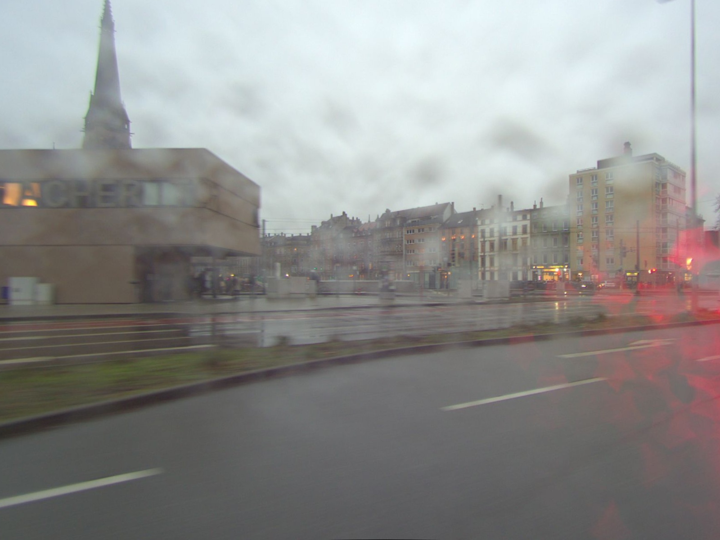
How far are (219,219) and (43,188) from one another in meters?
8.40

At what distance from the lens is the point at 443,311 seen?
41023 mm

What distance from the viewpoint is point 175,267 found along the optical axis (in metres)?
27.4

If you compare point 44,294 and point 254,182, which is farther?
point 254,182

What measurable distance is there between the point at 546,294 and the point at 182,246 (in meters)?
23.8

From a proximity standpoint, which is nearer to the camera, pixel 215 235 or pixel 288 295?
pixel 215 235

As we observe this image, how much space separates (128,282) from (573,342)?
21.1m

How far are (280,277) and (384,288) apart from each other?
288 inches

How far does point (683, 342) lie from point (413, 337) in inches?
198

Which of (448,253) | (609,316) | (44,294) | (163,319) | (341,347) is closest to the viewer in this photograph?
(341,347)

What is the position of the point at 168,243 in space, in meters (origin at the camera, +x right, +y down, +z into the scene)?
(-9.85, -1.29, 23.65)

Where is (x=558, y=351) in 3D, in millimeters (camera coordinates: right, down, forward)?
(3773, 1495, 8197)

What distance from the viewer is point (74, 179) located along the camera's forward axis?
23207 millimetres

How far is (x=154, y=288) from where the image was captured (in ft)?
81.4

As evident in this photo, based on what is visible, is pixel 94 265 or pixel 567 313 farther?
pixel 94 265

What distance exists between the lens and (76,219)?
23195mm

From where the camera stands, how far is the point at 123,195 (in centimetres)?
2327

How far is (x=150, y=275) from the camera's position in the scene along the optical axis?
24.7 metres

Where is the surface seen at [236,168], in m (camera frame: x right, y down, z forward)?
(-7.40, -5.85, 27.17)

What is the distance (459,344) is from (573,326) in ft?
16.3

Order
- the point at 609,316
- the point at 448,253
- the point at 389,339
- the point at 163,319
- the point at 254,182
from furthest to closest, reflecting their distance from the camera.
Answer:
1. the point at 448,253
2. the point at 254,182
3. the point at 163,319
4. the point at 609,316
5. the point at 389,339

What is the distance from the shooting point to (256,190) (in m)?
31.3

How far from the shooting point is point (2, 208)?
2346 centimetres
